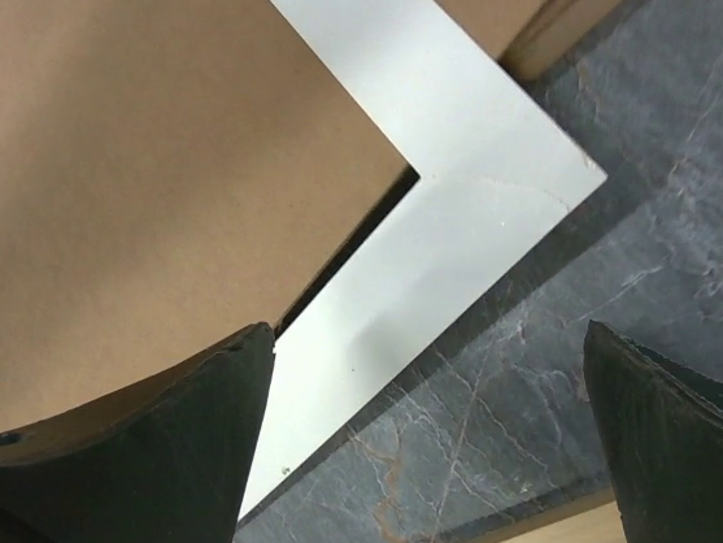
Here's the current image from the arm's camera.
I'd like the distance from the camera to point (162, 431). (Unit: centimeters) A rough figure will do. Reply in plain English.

That's 9 cm.

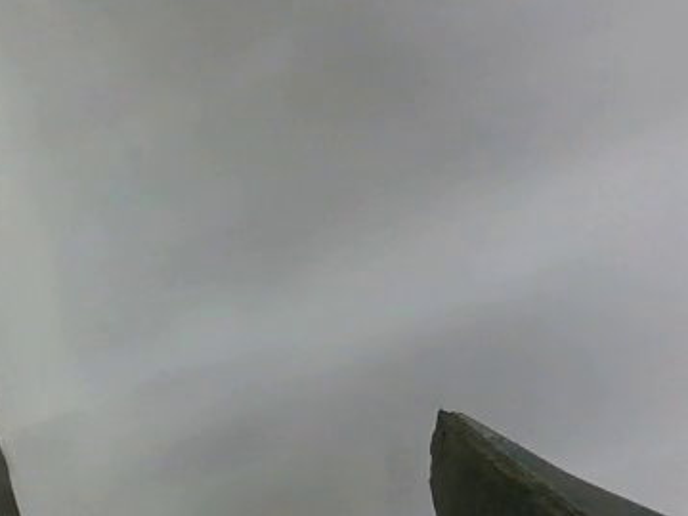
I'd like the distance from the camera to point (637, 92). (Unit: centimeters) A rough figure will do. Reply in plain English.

That's 22 cm.

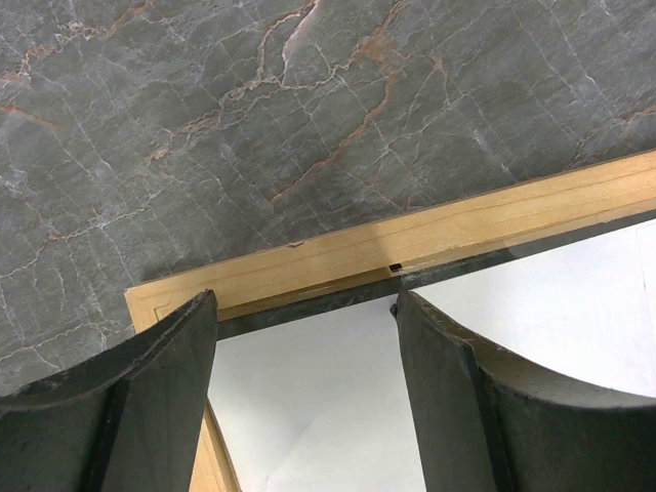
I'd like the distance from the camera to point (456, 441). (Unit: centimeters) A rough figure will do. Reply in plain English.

That's 9 cm.

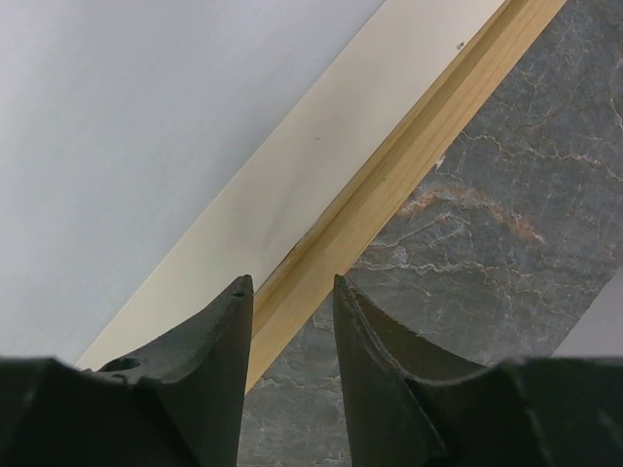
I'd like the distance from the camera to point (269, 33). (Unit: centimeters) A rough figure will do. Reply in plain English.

That's 15 cm.

